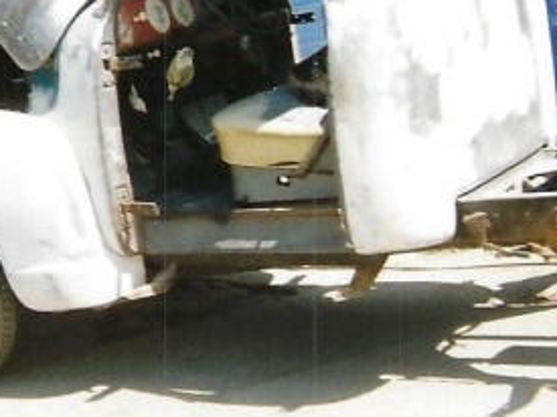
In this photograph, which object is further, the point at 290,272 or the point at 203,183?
the point at 290,272

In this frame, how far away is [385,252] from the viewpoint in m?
4.73

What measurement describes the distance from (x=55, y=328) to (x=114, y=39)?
1.71 metres

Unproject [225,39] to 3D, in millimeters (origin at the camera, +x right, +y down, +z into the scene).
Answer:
(-207, -665, 5520)

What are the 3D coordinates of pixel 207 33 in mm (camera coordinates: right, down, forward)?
(-275, -681, 5453)

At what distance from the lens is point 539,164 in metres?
5.22

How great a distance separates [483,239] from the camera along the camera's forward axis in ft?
15.7

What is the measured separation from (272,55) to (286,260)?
105cm

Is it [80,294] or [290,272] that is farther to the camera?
[290,272]

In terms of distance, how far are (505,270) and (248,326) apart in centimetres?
129

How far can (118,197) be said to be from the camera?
5.17 meters

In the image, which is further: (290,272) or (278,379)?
(290,272)

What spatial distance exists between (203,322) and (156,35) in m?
1.43

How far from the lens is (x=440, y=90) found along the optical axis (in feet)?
15.4

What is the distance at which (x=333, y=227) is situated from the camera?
16.3 ft

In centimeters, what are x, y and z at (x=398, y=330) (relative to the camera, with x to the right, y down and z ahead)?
(48, 50, 577)

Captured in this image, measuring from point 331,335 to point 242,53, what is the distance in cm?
121

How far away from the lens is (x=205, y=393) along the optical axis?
525 cm

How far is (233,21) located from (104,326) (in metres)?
1.56

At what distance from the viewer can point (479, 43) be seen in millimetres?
4906

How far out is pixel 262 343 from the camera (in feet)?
19.0
